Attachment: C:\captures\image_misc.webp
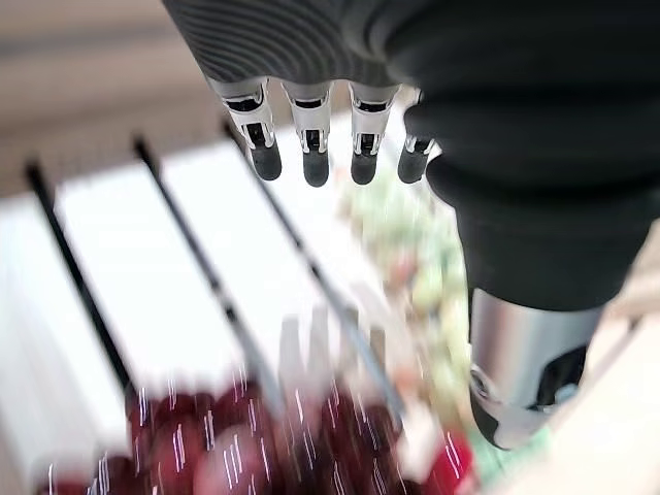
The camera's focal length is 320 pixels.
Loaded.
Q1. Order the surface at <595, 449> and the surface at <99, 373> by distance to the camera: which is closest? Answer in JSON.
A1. {"result": "surface at <595, 449>"}

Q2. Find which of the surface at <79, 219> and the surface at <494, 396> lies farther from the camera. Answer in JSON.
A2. {"result": "surface at <79, 219>"}

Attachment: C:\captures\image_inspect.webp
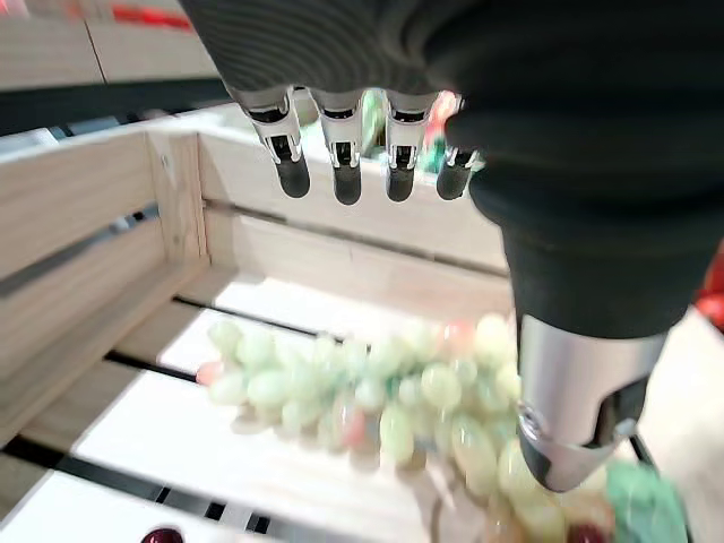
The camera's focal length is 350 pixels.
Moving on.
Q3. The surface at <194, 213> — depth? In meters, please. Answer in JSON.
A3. {"result_m": 0.332}

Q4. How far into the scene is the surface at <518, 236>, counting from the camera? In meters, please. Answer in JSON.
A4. {"result_m": 0.061}

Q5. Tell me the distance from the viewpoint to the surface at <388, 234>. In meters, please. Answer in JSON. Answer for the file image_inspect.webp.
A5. {"result_m": 0.332}

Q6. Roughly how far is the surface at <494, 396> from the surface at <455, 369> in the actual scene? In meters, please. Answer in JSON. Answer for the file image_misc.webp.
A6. {"result_m": 0.147}

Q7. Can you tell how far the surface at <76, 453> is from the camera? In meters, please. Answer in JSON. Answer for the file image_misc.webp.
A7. {"result_m": 0.181}

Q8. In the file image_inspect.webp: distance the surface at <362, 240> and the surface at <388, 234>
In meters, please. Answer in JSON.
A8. {"result_m": 0.026}

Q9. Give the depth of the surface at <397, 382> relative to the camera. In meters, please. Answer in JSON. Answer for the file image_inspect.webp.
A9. {"result_m": 0.225}

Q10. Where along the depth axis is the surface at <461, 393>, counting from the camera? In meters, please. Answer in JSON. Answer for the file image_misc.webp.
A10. {"result_m": 0.210}

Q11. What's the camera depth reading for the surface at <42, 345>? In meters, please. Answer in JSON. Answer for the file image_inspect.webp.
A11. {"result_m": 0.229}

